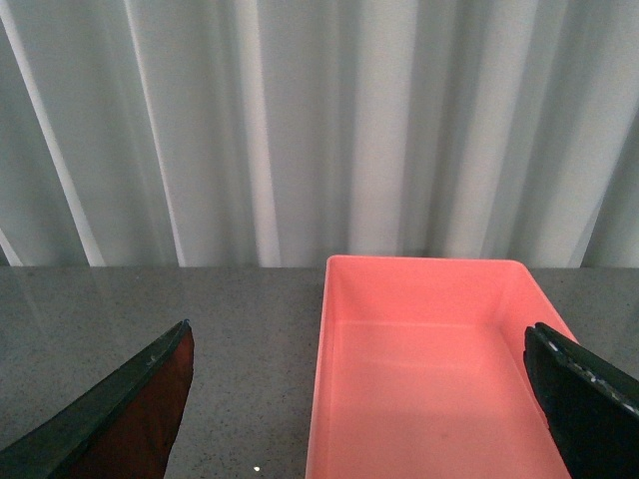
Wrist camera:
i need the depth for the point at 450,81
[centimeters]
~54.8cm
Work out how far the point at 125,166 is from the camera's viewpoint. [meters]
~0.635m
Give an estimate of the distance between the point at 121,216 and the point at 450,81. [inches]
~22.1in
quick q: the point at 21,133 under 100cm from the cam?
Yes
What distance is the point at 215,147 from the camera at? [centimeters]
~61.2cm
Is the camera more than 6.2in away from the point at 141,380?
No
